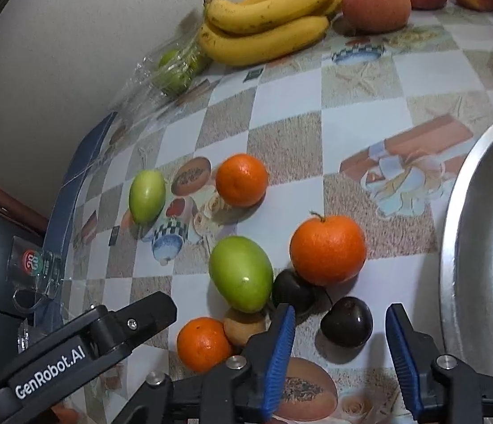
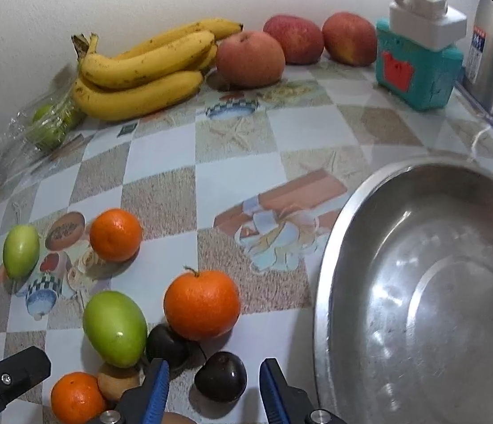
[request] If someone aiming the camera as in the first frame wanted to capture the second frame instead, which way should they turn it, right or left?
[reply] right
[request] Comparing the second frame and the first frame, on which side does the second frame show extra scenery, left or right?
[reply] right
